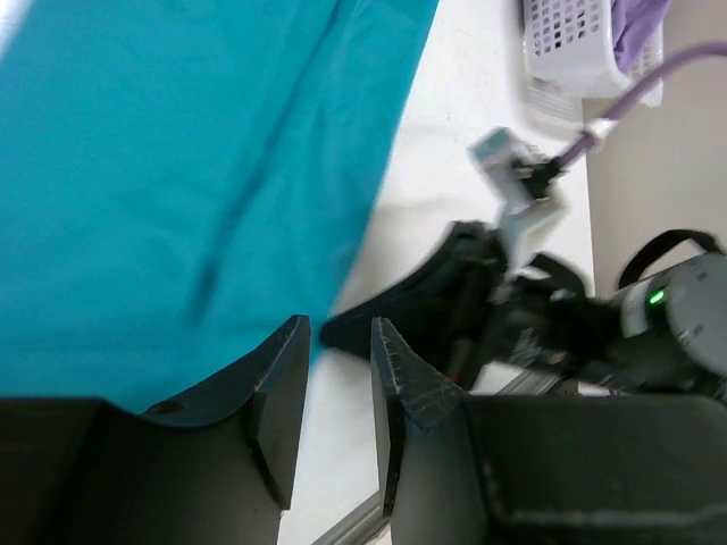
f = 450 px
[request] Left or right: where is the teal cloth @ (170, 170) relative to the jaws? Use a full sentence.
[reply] In the photo, the teal cloth @ (170, 170) is found to the left of the gripper.
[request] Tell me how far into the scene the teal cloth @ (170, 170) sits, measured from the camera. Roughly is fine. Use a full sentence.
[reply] The distance between the lens and the teal cloth @ (170, 170) is 235 mm.
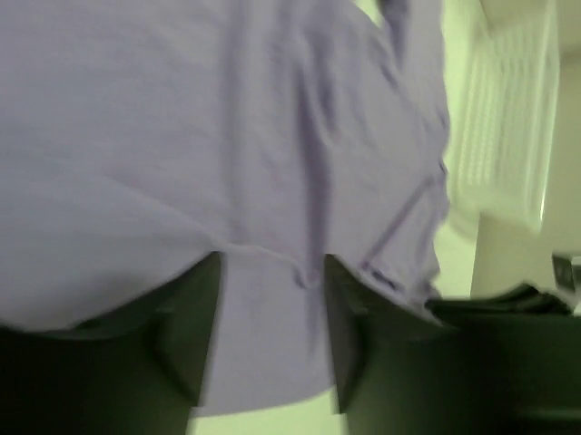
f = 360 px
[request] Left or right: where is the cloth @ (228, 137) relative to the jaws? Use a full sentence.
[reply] In the photo, the cloth @ (228, 137) is found to the left of the gripper.
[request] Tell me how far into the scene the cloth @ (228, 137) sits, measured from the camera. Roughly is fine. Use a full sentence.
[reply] The distance between the lens and the cloth @ (228, 137) is 221 mm.
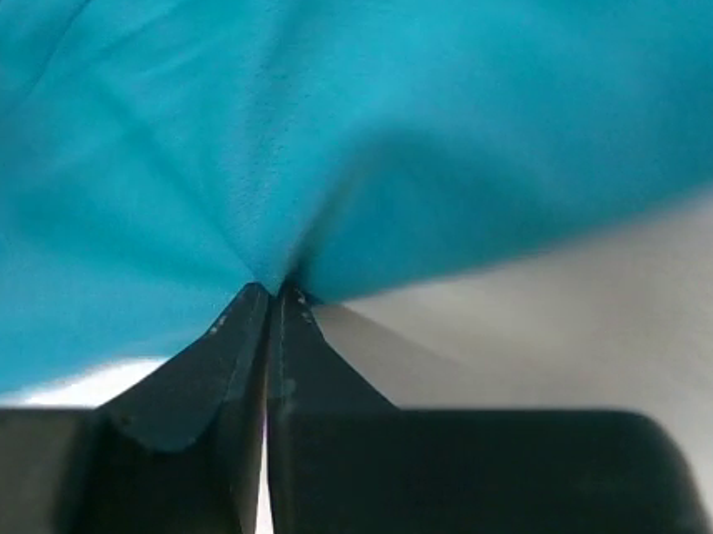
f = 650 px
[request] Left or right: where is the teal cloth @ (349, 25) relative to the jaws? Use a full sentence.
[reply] In the photo, the teal cloth @ (349, 25) is found to the right of the gripper.
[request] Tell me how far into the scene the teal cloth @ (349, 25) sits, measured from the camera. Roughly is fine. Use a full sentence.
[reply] The distance between the lens and the teal cloth @ (349, 25) is 130 mm.
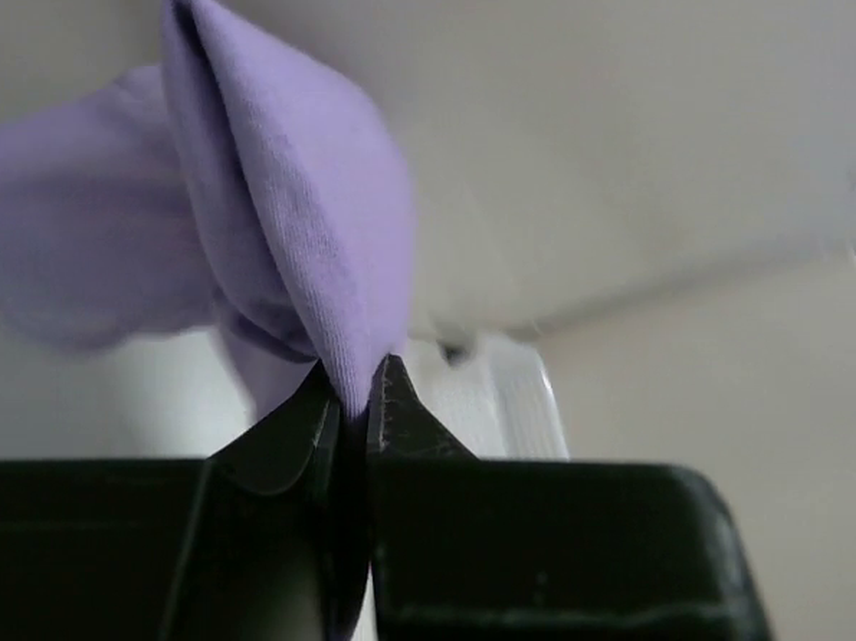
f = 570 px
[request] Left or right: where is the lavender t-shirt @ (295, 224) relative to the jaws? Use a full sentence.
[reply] In the photo, the lavender t-shirt @ (295, 224) is found to the left of the gripper.
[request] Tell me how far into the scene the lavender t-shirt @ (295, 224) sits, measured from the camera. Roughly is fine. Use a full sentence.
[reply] The distance between the lens and the lavender t-shirt @ (295, 224) is 116 mm.
